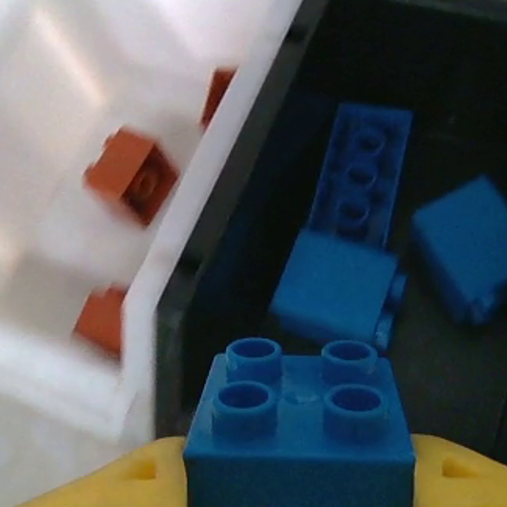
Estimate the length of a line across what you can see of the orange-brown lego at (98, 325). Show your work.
Physical span ≈ 2.1 cm
Endpoints: (97, 345), (101, 292)
Span in pixels = √((101 - 97)² + (345 - 292)²) = 53 px
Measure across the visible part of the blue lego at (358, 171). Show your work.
Physical span ≈ 3.1 cm
Endpoints: (323, 164), (398, 180)
Span in pixels = √((398 - 323)² + (180 - 164)²) = 77 px
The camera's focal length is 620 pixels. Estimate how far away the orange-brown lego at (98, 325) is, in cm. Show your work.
Distance from the camera = focal length · physical span / span in pixels = 620 · 2.1 / 53 = 24.6 cm
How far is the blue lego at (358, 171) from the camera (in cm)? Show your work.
Distance from the camera = focal length · physical span / span in pixels = 620 · 3.1 / 77 = 25.0 cm
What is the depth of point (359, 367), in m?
0.092
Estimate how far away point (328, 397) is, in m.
0.082
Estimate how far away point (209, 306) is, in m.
0.193
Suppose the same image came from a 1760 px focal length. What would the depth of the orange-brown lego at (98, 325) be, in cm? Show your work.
Distance from the camera = focal length · physical span / span in pixels = 1760 · 2.1 / 53 = 69.7 cm
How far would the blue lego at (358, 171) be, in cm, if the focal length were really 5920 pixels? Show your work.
Distance from the camera = focal length · physical span / span in pixels = 5920 · 3.1 / 77 = 238.3 cm
